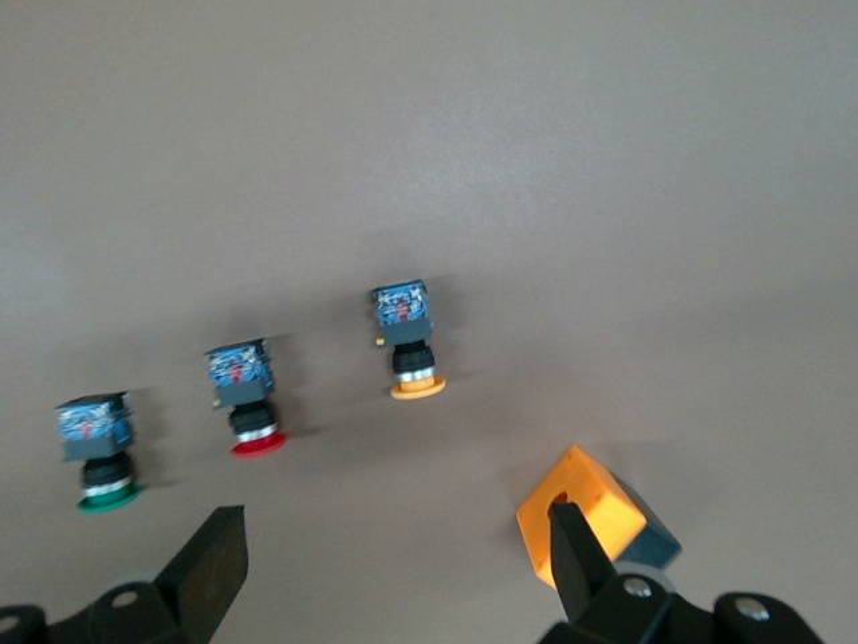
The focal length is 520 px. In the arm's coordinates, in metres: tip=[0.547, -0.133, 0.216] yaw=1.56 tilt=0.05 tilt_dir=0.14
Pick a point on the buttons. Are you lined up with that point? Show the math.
Buttons: pixel (418, 387)
Where the gripper would land: (411, 364)
Gap right in the image: about 0.005 m
Gap up in the image: about -0.017 m
Image right, in the arm's axes = (cos(yaw), sin(yaw)) = (cos(1.56), sin(1.56)) = (0.011, 1.000)
Image up, in the arm's axes = (-sin(yaw), cos(yaw)) = (-1.000, 0.011)
Move = gap right * image right + gap up * image up = 0.005 * (0.011, 1.000) + (-0.017) * (-1.000, 0.011) = (0.017, 0.005) m
Target = tip + move = (0.547, -0.133) + (0.017, 0.005) = (0.564, -0.128) m
Length of the move = sqrt(0.017^2 + 0.005^2) = 0.018 m
Lined up (within 0.02 m)? 0.018 < 0.02, so yes
